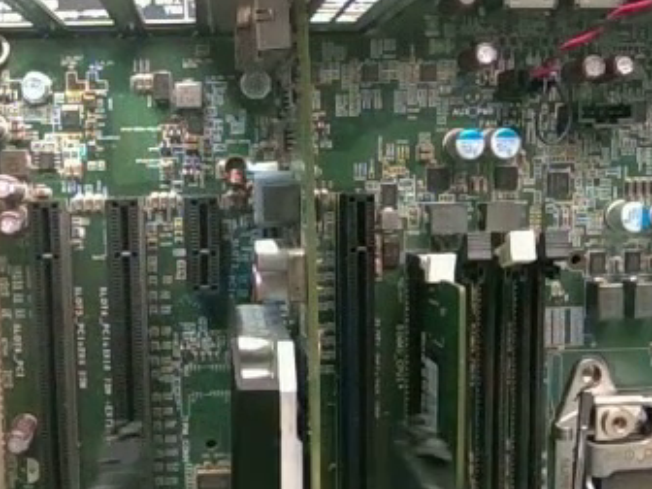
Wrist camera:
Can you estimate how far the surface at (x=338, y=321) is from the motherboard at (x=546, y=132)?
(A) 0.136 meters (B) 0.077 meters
(B) 0.077 meters
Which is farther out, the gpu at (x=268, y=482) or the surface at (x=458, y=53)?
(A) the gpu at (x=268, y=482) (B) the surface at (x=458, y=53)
(B) the surface at (x=458, y=53)
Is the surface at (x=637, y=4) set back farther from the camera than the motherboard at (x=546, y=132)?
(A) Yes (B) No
(B) No
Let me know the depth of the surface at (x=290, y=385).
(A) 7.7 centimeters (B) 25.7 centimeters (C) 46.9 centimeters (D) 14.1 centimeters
(D) 14.1 centimeters
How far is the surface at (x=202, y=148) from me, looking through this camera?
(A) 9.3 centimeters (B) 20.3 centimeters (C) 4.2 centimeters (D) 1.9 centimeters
(B) 20.3 centimeters
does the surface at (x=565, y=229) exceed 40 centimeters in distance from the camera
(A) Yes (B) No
(B) No
